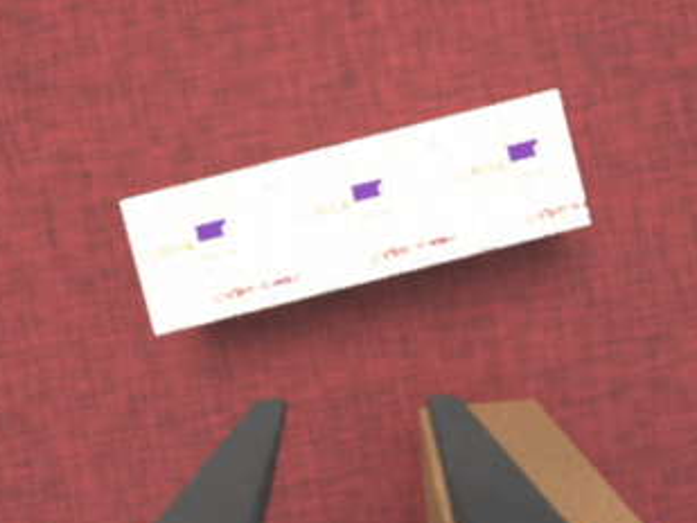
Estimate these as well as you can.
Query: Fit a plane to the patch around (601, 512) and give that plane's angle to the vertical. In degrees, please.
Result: 0 deg
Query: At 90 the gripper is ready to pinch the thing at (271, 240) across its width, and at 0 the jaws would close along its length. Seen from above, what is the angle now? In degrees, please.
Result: 14 deg
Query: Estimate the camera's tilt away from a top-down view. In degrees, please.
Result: 4 deg
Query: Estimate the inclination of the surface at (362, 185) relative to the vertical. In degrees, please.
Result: 90 deg
